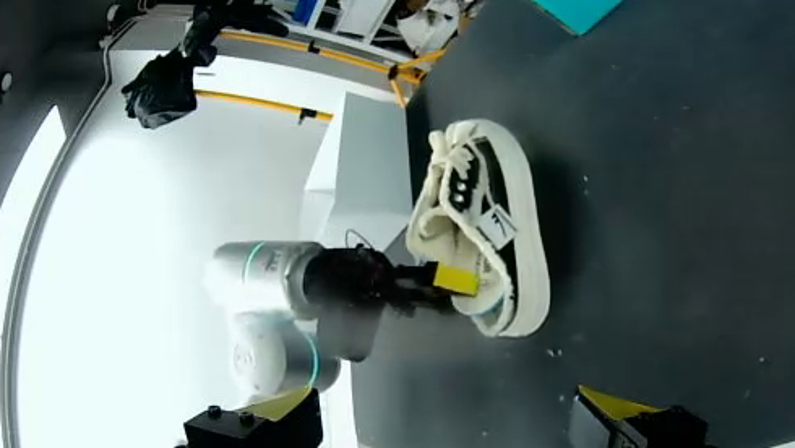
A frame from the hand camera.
Ignore everything else; how wide is the shoe @ x=476, y=226?
A) 0.132 metres B) 0.225 metres
A
